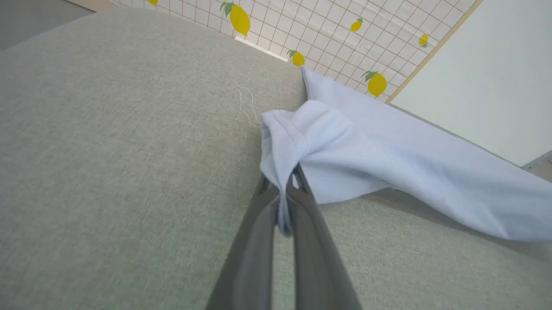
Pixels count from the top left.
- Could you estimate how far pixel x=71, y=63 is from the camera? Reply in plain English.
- The camera is 19.5 cm from pixel x=71, y=63.
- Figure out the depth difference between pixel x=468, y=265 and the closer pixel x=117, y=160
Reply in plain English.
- Depth difference is 5.3 cm.
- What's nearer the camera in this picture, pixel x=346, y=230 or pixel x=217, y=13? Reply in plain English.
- Pixel x=346, y=230, it seems.
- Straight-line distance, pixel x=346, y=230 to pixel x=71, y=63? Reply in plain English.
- Looks like 30.3 cm.
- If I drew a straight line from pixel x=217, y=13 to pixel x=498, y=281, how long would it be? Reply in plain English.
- About 95.0 cm apart.
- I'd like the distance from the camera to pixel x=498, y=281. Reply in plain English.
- I'd estimate 20.0 cm.
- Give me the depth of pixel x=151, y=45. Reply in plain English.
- It's roughly 24.9 cm from the lens.
